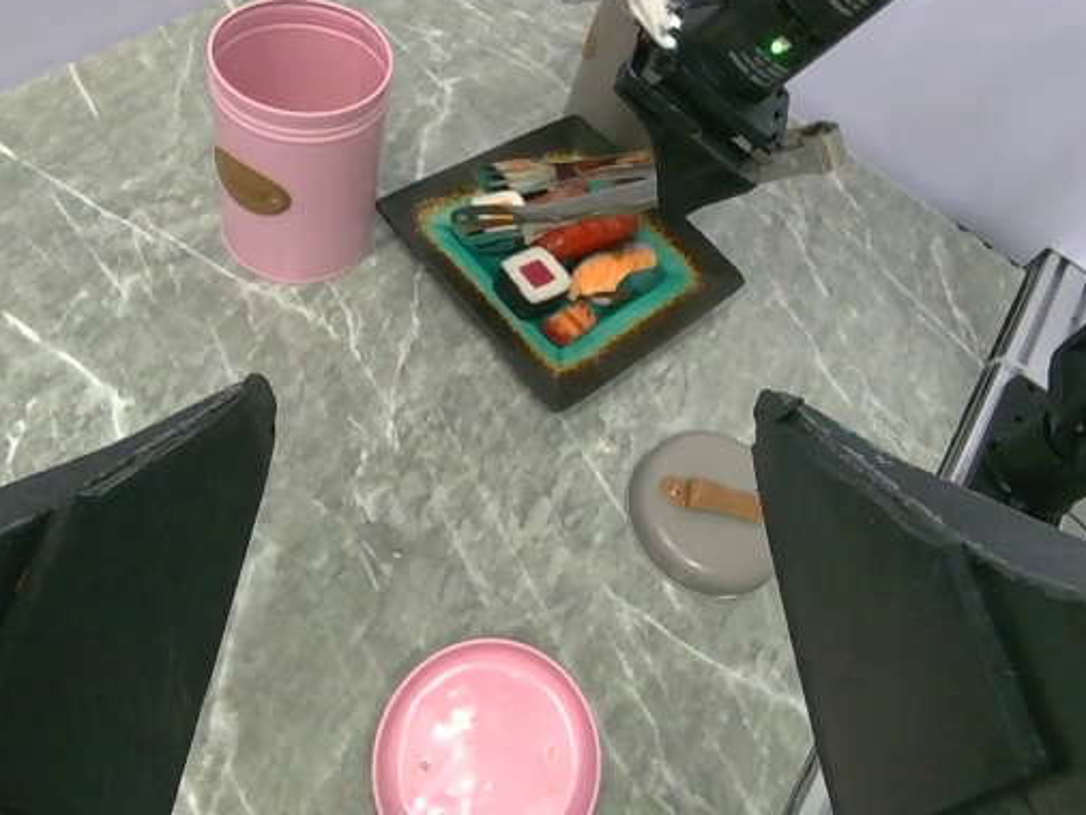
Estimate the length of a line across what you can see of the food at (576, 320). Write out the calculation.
Real size ≈ 3.9 cm
Endpoints: (548, 338), (594, 309)
Size in the image = √((594 - 548)² + (338 - 309)²) = 54 px
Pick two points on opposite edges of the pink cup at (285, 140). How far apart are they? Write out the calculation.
Real size ≈ 9.4 cm
Endpoints: (217, 140), (380, 140)
Size in the image = 380 - 217 = 163 px
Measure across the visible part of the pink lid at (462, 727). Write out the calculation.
Real size ≈ 10.8 cm
Endpoints: (380, 727), (595, 727)
Size in the image = 595 - 380 = 215 px
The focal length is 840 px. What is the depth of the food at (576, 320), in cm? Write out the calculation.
Depth = focal length · real size / size in the image = 840 · 3.9 / 54 = 60.7 cm
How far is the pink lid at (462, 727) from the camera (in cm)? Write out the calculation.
Depth = focal length · real size / size in the image = 840 · 10.8 / 215 = 42.2 cm
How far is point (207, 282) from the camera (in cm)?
56.3
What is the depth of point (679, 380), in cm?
61.2
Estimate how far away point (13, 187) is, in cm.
56.7
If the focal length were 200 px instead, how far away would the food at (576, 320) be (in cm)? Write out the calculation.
Depth = focal length · real size / size in the image = 200 · 3.9 / 54 = 14.4 cm
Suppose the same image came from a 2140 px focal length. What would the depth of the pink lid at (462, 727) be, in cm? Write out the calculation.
Depth = focal length · real size / size in the image = 2140 · 10.8 / 215 = 107.5 cm
